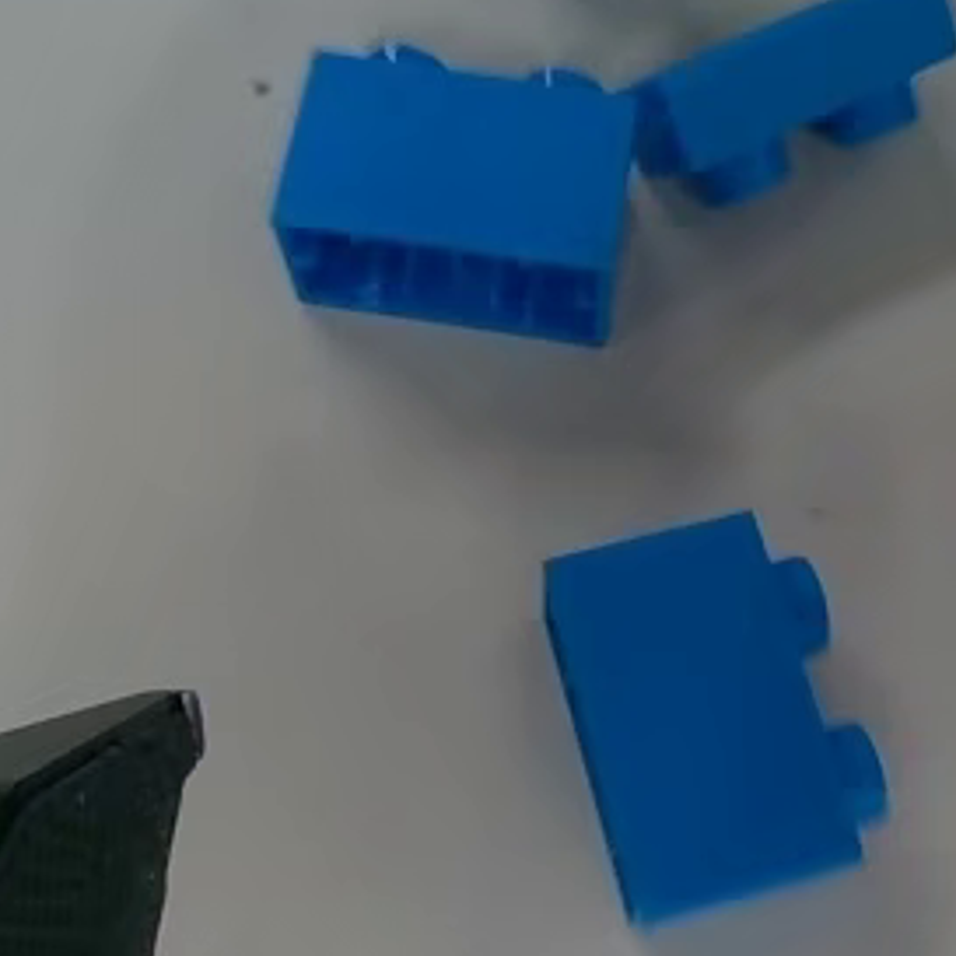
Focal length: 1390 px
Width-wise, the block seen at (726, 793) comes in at 21 mm.
